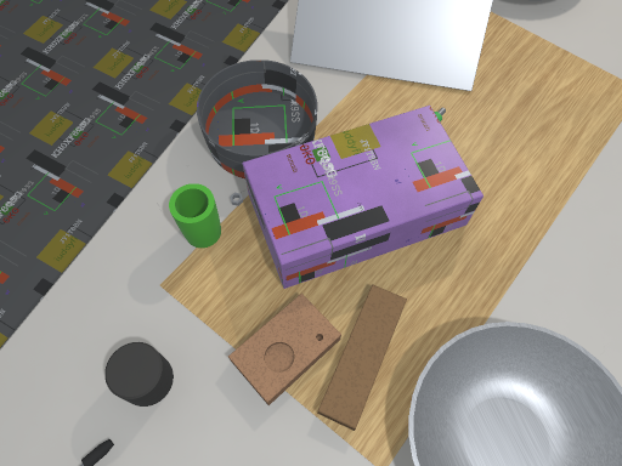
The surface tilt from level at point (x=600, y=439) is 49°.
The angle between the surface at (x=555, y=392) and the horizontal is 37°.
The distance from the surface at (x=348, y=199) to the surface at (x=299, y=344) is 0.112 m.
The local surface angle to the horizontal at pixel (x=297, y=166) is 0°.
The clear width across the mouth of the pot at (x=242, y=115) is 0.099 m.
